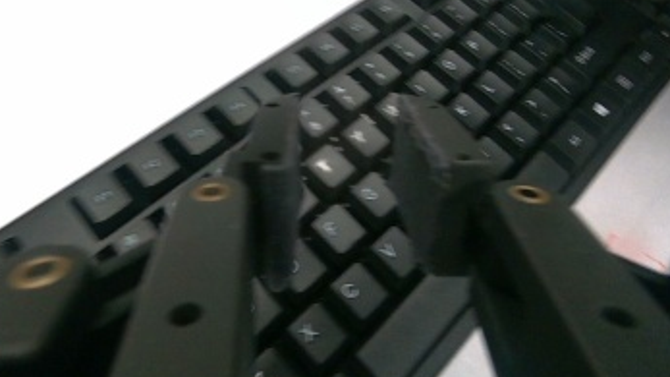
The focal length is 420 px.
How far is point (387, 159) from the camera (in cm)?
15.8
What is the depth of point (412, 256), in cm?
14.0
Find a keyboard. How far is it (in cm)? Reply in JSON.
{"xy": [497, 33], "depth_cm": 19.2}
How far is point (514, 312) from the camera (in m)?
0.07
